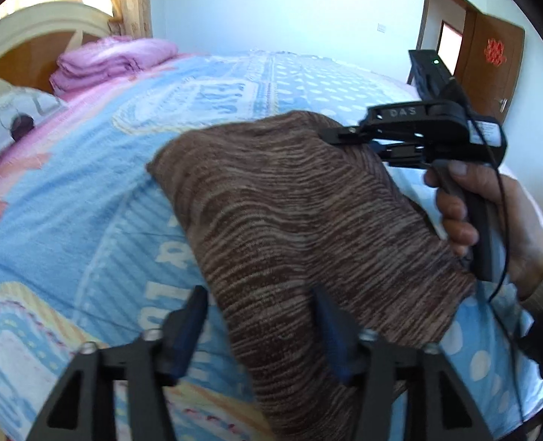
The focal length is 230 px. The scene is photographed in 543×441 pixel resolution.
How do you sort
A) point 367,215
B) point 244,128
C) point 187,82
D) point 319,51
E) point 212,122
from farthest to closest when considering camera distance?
point 319,51, point 187,82, point 212,122, point 244,128, point 367,215

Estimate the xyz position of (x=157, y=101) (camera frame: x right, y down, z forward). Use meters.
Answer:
(-0.221, -0.240, 0.370)

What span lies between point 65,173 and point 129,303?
8.36 inches

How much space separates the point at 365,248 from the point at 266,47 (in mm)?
2234

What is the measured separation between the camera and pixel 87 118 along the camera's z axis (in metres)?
0.319

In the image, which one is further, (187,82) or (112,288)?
(187,82)

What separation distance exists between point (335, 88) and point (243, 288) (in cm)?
62.3

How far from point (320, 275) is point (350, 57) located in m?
2.385

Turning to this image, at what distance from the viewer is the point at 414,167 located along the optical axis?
215mm

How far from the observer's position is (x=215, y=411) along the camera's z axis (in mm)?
89

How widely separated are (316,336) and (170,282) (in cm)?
9.6

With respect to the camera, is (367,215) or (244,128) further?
(244,128)

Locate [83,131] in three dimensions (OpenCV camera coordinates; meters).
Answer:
(-0.323, -0.163, 0.276)

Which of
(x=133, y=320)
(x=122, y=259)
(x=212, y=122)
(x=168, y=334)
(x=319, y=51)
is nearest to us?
(x=168, y=334)

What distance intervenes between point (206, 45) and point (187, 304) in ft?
7.699

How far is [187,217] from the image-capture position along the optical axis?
0.133m

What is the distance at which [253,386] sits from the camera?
3.52 inches

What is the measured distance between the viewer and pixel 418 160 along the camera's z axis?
0.201 meters

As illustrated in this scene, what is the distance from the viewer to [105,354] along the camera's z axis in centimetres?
5.6

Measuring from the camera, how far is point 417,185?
0.844ft

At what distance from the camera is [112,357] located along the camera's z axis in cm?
5.6

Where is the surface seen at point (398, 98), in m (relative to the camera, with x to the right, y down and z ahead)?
(0.430, -0.411, 0.607)

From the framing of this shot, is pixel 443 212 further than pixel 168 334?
Yes
